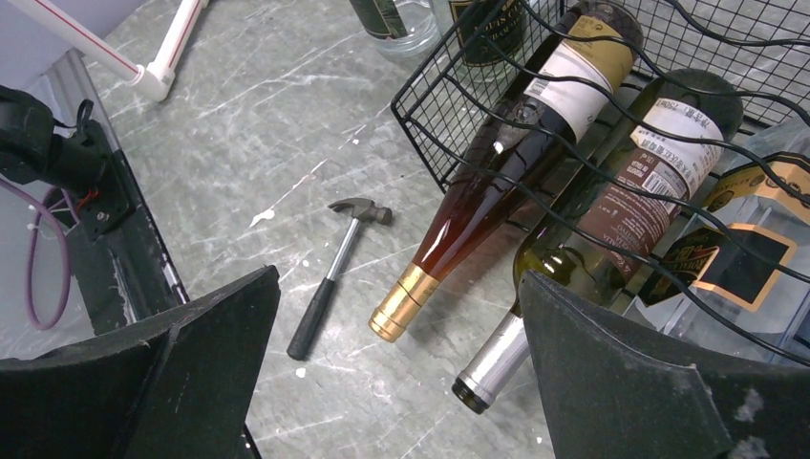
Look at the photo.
is the claw on the left of the black-and-gold label at pixel (504, 28)?
Answer:
yes
Toward the black-and-gold label at pixel (504, 28), how far does the small hammer at pixel (367, 212) need to go in each camera direction: left/right, up/down, forward/back? Measure in cm.
Answer:
12.6 centimetres right, then 16.1 centimetres up, then 4.5 centimetres back
